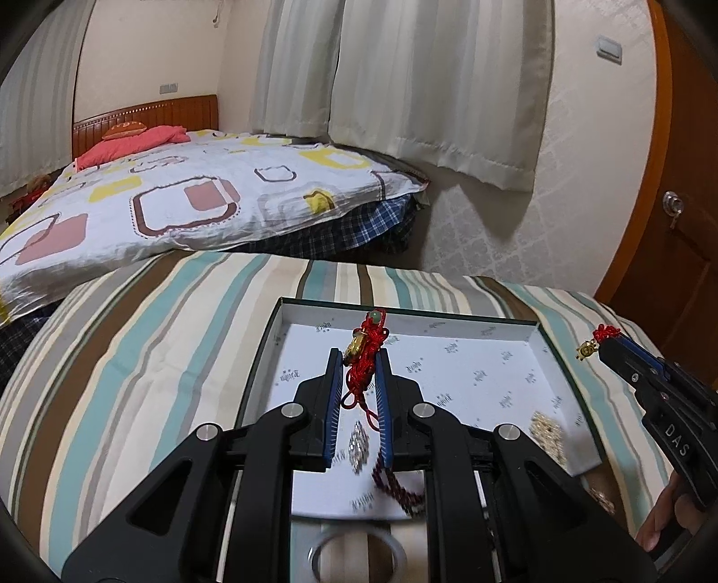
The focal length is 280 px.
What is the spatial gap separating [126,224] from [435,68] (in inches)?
37.99

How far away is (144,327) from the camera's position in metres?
0.256

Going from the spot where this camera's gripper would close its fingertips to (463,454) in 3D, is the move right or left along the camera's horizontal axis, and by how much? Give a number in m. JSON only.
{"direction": "right", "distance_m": 0.026}

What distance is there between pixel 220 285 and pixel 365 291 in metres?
0.200

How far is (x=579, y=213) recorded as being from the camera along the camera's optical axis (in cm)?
62.5

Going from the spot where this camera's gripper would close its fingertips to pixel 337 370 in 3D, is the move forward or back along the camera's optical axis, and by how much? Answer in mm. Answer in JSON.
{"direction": "back", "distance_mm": 28}

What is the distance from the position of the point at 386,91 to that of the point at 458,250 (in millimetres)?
648

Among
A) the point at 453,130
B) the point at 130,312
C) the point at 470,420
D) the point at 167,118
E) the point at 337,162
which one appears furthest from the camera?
the point at 167,118

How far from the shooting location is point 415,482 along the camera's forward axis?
6.89 inches

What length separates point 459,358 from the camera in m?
0.295

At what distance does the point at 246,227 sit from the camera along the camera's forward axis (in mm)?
559

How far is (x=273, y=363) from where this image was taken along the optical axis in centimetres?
25.6

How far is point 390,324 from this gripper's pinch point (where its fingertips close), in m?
0.182

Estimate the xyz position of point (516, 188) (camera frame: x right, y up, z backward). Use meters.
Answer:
(0.471, 0.304, -0.694)

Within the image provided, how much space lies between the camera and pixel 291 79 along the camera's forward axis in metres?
1.011

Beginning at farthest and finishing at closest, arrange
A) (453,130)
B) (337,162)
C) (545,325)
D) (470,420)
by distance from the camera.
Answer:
(337,162) → (453,130) → (545,325) → (470,420)

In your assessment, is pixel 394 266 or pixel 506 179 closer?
pixel 506 179

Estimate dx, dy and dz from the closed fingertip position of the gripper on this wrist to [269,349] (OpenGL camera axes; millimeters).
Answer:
(-87, -24, -124)

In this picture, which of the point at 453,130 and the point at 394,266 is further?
the point at 394,266

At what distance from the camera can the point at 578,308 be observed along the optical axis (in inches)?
16.96

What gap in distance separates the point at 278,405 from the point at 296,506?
0.092 meters

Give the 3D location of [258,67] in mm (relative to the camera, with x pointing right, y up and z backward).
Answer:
(-595, 1311, -1157)

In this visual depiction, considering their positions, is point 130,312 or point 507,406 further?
point 130,312

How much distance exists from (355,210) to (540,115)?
2.155 ft

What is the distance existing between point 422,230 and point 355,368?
101.1 centimetres

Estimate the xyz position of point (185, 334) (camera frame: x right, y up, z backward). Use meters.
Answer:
(-0.195, -0.051, -0.263)

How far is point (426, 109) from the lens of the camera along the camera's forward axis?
74.8 centimetres
